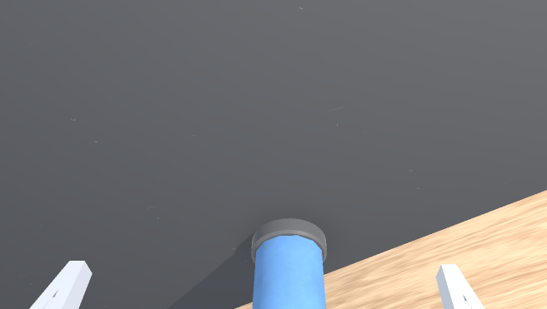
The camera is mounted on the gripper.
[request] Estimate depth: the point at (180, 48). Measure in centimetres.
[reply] About 34.9 cm.
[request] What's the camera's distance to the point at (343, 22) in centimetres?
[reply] The camera is 33.0 cm from the point at (343, 22).
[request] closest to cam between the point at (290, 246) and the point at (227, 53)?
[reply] The point at (227, 53) is in front.
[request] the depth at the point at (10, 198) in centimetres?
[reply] Maybe 46.8 cm.
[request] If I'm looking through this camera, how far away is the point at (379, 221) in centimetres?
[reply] Close to 48.0 cm.
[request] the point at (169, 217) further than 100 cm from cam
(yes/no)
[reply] no
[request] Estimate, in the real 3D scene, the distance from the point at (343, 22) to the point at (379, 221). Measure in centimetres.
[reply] roughly 24.5 cm
